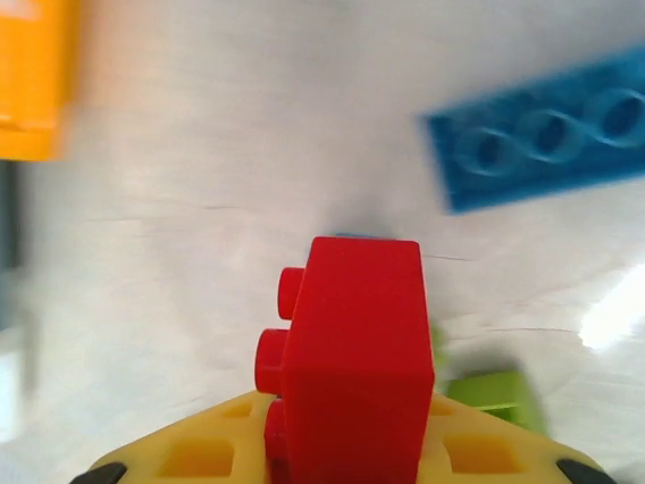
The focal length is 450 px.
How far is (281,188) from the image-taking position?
189 millimetres

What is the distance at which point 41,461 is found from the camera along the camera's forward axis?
44.8 centimetres

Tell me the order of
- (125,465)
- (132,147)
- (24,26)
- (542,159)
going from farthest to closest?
1. (132,147)
2. (24,26)
3. (542,159)
4. (125,465)

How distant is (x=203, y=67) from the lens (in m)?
0.184

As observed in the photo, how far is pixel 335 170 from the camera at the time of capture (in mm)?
174

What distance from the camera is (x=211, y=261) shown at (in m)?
0.225

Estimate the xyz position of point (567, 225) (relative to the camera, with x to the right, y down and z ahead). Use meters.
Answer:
(0.080, -0.005, 0.144)

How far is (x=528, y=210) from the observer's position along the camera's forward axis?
0.484 ft

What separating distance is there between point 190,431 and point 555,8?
0.140m

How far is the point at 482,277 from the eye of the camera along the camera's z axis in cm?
16.4

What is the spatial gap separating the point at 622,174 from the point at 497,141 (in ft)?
0.105

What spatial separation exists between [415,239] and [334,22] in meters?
0.082

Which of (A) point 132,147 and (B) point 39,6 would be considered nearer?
(B) point 39,6

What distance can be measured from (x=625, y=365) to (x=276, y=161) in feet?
0.491

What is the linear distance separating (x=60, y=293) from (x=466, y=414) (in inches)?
12.05

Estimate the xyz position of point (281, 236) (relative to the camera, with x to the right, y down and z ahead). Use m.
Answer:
(-0.018, -0.002, 0.199)

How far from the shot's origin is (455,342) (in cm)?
17.9

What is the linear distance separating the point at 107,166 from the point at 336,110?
0.446 feet

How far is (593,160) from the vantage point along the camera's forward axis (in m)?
0.114

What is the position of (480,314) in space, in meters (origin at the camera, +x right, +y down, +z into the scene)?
(0.061, 0.028, 0.169)

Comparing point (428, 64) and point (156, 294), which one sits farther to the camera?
point (156, 294)

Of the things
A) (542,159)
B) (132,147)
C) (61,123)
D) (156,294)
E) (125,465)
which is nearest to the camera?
(125,465)
